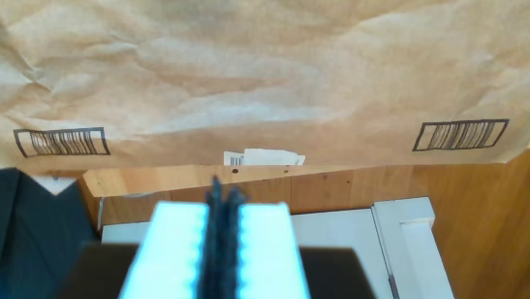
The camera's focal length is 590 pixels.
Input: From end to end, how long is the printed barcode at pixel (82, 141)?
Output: About 7.4cm.
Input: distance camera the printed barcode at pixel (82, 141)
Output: About 51.0cm.
